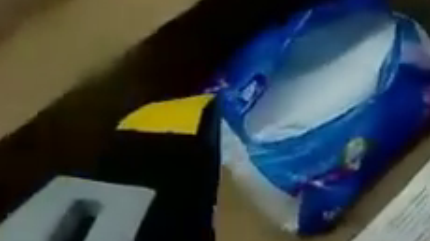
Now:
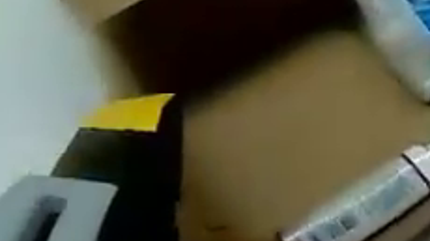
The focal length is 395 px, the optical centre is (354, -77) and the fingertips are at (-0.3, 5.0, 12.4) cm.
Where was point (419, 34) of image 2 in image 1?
[259, 179]
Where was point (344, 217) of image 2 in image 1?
out of view
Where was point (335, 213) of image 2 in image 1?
out of view
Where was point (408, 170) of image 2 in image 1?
out of view
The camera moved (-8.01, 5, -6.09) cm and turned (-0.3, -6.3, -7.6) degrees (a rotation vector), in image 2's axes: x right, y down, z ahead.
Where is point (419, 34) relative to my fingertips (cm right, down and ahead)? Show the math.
In image 1: (259, 179)
Lens distortion: too large to triangulate
Depth ≈ 22.1 cm
Right of the camera ≈ 3.8 cm
Down from the camera ≈ 6.5 cm
From the fingertips = (right, down, depth) − fingertips = (3.8, 6.5, 22.1) − (-0.3, 5.0, 12.4) = (4.1, 1.5, 9.7) cm
Is that point where the fingertips would close? no
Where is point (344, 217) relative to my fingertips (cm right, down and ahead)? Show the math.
In image 1: out of view, so can't triangulate
Depth ≈ 15.2 cm
Right of the camera ≈ -0.5 cm
Down from the camera ≈ 14.2 cm
From the fingertips = (right, down, depth) − fingertips = (-0.5, 14.2, 15.2) − (-0.3, 5.0, 12.4) = (-0.2, 9.2, 2.8) cm
Is that point where the fingertips would close? no
